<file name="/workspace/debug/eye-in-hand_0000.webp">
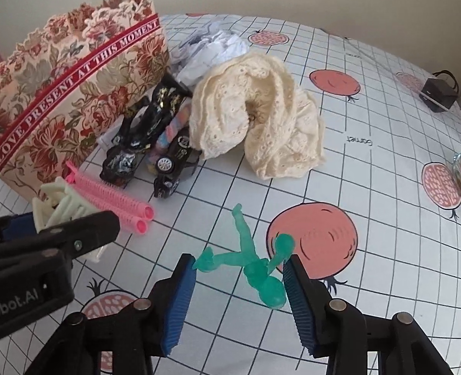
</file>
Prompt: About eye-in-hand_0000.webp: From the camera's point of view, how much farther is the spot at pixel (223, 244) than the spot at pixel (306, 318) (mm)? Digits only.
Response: 91

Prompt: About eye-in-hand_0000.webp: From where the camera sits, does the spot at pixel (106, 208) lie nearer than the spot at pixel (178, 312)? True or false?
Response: False.

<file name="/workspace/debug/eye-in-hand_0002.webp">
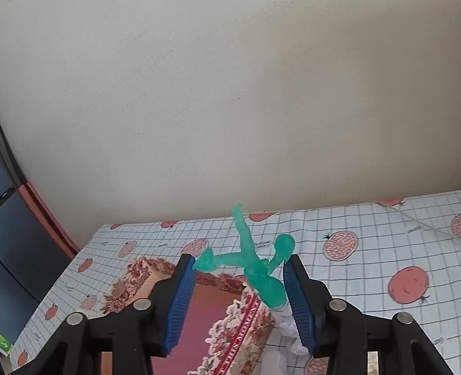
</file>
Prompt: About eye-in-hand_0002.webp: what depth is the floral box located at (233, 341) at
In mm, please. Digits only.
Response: 220

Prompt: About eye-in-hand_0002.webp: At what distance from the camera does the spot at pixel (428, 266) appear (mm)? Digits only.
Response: 253

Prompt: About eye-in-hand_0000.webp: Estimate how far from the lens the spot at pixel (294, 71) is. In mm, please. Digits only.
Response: 273

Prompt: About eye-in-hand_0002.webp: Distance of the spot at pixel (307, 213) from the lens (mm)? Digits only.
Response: 479

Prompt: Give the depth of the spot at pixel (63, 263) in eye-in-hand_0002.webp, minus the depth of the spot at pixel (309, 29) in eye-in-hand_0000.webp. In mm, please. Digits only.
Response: 971

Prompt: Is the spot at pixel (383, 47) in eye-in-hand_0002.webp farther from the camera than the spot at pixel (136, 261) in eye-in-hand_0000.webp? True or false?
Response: True.

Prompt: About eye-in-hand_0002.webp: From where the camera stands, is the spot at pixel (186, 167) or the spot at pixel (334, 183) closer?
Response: spot at pixel (334, 183)

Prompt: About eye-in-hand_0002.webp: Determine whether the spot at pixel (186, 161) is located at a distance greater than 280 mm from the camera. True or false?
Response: True.

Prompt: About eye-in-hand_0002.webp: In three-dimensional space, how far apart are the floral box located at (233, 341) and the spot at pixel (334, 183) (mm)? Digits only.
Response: 404

